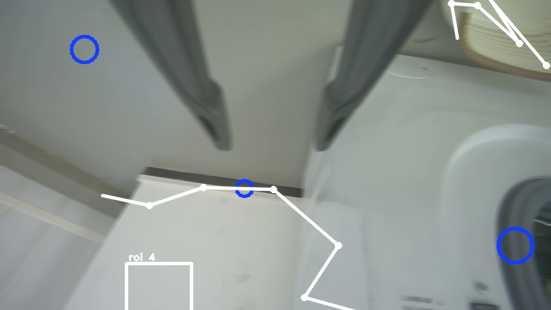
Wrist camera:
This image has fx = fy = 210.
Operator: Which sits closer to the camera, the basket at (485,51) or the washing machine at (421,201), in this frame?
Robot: washing machine
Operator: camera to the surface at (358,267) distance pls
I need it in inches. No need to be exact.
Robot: 7
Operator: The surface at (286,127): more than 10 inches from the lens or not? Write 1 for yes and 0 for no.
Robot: 1
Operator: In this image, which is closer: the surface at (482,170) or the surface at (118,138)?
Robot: surface at (482,170)
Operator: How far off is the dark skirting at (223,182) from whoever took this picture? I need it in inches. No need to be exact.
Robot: 36
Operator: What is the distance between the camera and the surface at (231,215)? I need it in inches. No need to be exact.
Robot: 32
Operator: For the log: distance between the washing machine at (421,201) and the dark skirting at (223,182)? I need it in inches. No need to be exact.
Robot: 31
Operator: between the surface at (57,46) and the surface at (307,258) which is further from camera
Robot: surface at (57,46)
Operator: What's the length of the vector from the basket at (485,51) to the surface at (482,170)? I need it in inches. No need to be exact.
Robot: 8
